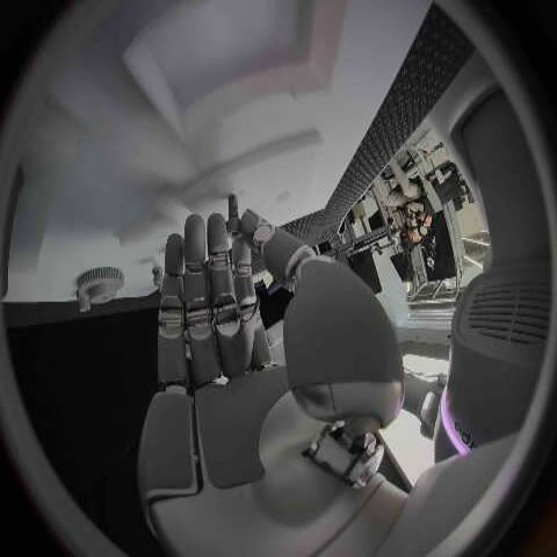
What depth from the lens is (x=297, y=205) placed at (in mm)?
192

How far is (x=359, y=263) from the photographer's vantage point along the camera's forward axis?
47.00 inches

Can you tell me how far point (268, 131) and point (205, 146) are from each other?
0.036 meters

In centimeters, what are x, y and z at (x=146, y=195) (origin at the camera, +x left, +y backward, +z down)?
(8.0, -7.2, -4.1)

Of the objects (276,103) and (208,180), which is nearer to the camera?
(276,103)

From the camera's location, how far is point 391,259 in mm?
2839

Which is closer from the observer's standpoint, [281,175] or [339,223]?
[281,175]

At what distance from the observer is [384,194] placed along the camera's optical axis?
1946mm

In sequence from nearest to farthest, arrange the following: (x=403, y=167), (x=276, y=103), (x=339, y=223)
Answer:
(x=276, y=103), (x=339, y=223), (x=403, y=167)

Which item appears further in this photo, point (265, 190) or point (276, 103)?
point (265, 190)

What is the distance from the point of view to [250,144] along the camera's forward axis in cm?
7.8

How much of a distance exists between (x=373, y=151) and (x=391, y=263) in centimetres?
384.7

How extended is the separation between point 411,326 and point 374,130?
14.224ft

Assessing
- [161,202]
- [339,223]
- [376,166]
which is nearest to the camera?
[161,202]

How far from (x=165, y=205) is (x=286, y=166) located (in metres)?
0.093

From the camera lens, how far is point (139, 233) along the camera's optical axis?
0.098 m

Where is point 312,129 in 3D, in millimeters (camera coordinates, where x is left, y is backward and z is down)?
(-25, -82, -78)

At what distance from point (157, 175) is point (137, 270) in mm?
140

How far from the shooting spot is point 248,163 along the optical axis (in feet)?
0.302

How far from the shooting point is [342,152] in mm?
116

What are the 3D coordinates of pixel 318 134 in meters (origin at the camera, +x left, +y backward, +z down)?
(-0.030, -0.087, -0.079)

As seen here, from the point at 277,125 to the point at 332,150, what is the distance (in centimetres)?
6.1

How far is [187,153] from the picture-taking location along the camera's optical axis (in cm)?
6.5
